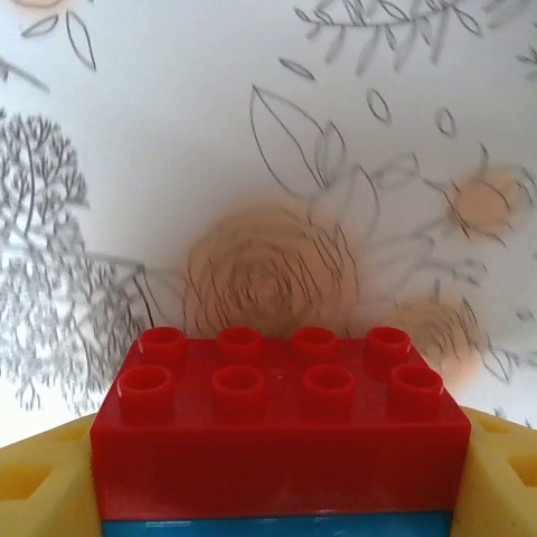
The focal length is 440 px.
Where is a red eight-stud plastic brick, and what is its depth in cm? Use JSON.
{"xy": [237, 424], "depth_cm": 7.2}
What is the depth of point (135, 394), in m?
0.072
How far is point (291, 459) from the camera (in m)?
0.073
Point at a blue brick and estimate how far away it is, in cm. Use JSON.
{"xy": [421, 520], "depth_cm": 7.8}
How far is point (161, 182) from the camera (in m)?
0.094
